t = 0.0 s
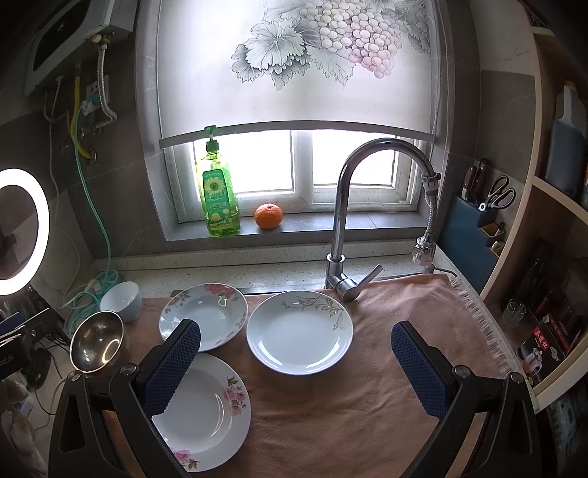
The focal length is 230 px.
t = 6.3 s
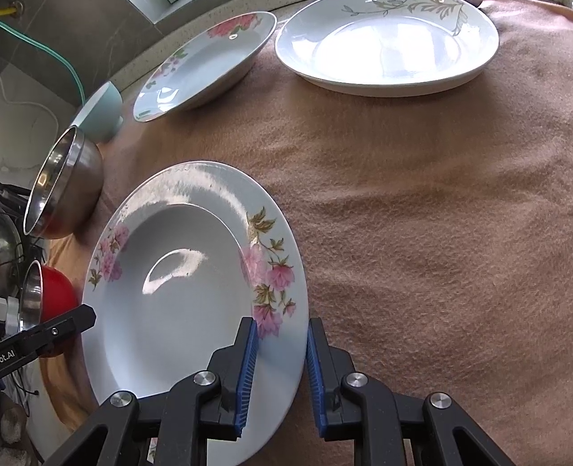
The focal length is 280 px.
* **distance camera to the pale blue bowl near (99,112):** 281 mm.
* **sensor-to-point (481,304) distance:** 105 mm.
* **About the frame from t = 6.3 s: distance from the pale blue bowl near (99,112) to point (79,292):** 231 mm.
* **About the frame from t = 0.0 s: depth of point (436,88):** 415 mm.
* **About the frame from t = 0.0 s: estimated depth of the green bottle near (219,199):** 513 mm.
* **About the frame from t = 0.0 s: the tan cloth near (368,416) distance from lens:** 257 mm.
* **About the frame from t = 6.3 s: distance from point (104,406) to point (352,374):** 77 mm.
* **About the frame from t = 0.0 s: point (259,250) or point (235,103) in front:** Point (235,103).
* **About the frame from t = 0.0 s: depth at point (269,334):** 384 mm.
